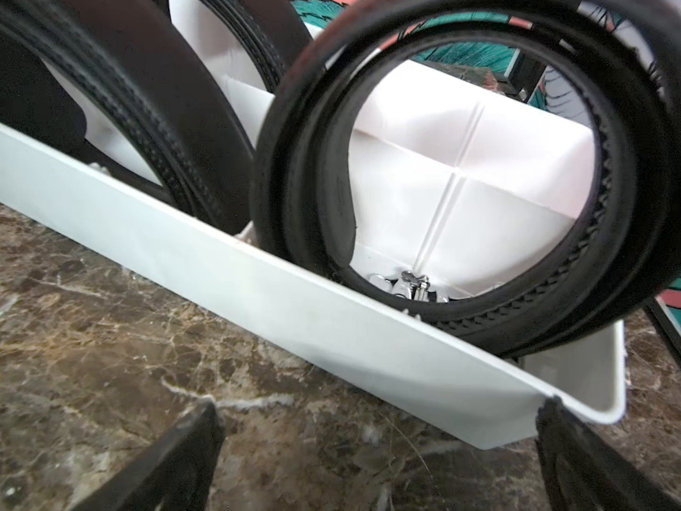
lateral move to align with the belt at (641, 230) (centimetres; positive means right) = 7.6
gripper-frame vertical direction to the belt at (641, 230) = up
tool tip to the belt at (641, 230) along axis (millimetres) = 21
